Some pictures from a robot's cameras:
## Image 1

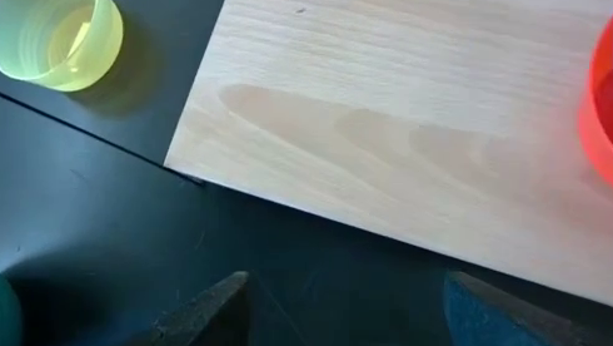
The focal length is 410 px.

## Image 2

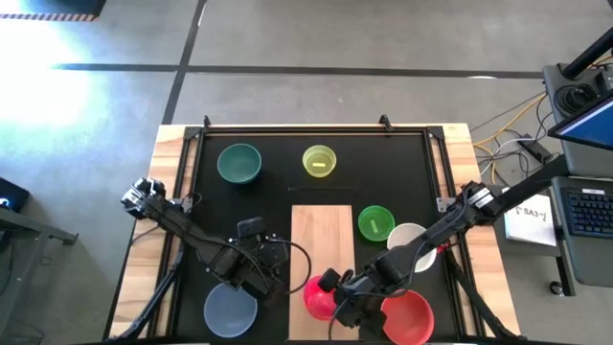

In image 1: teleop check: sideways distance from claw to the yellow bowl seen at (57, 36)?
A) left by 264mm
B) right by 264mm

A

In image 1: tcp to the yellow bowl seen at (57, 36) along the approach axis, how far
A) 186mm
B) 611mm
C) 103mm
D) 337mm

D

